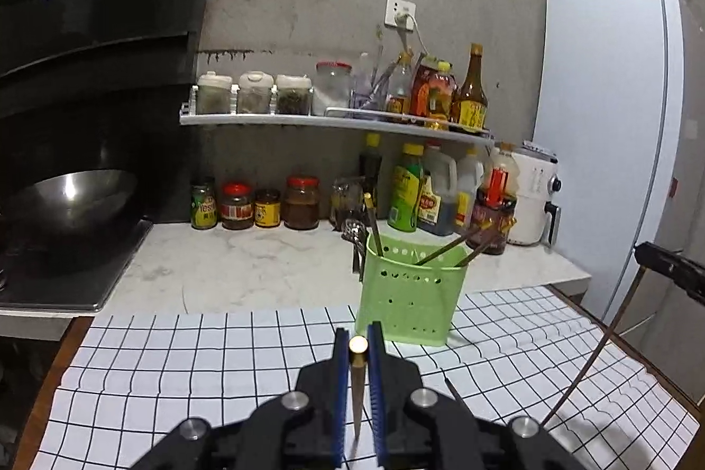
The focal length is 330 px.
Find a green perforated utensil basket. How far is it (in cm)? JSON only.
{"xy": [412, 302], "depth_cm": 44.0}
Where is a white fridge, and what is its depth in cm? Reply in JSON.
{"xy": [618, 130], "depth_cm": 64.7}
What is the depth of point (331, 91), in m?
0.692
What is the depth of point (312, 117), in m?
0.664
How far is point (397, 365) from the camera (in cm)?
9.3
